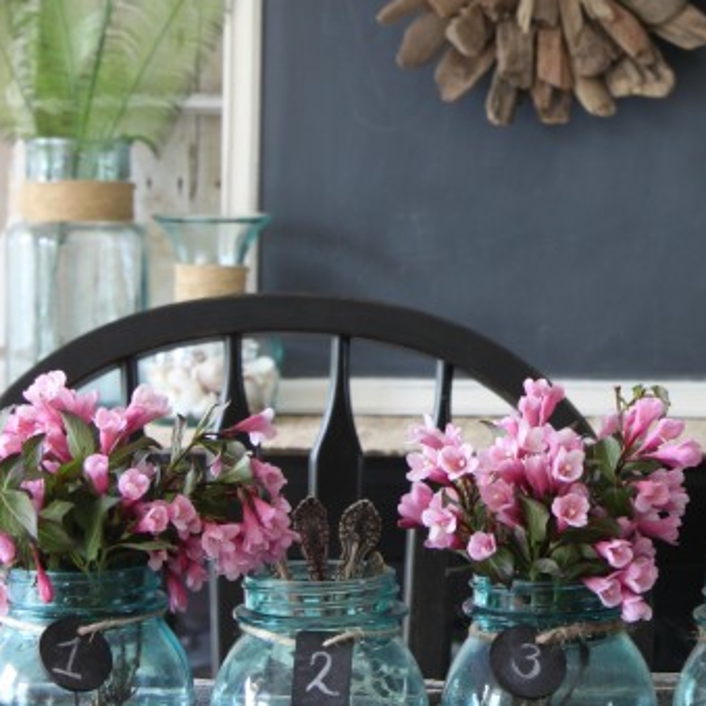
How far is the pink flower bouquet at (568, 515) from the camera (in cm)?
93.0
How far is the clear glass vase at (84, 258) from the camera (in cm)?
261.9
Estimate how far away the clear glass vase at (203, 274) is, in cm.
253.5
